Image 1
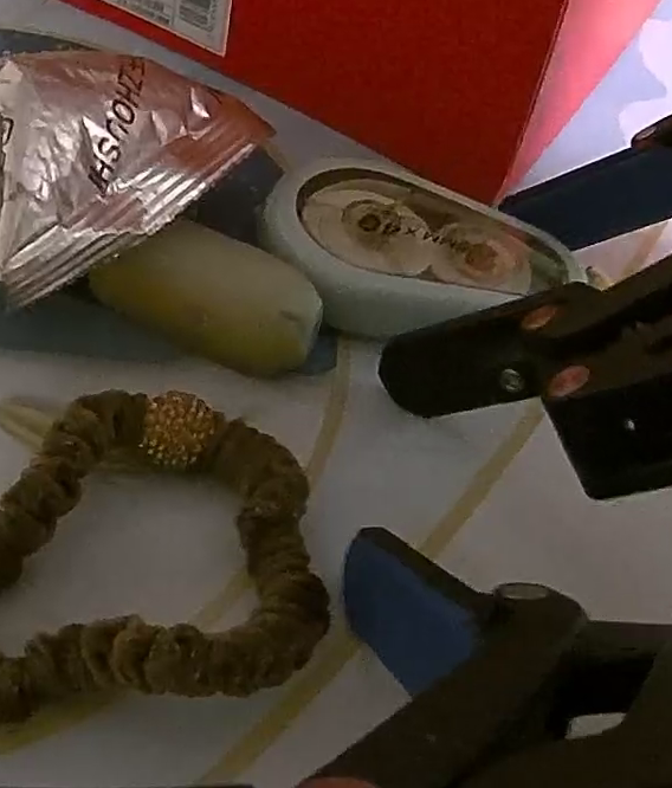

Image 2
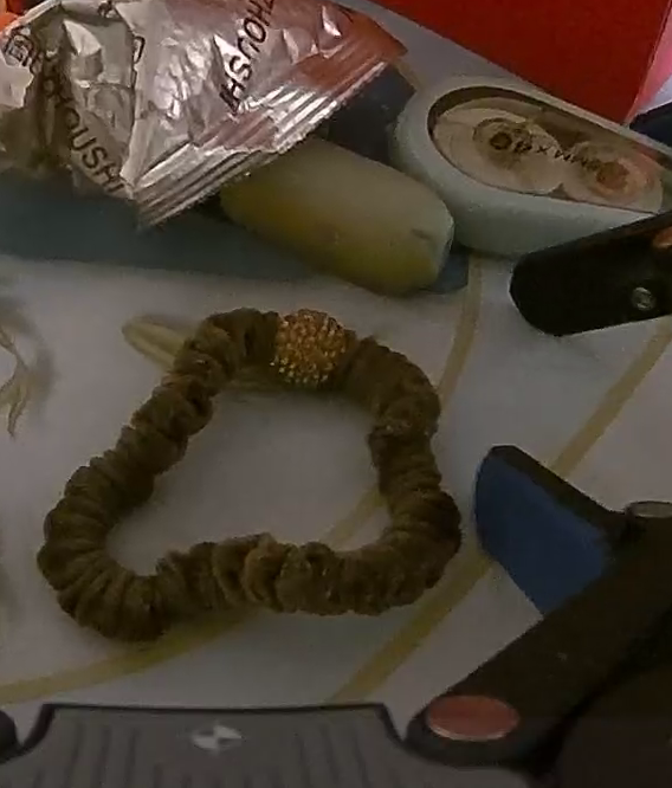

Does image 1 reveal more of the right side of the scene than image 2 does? Yes.
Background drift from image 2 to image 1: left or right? Left.
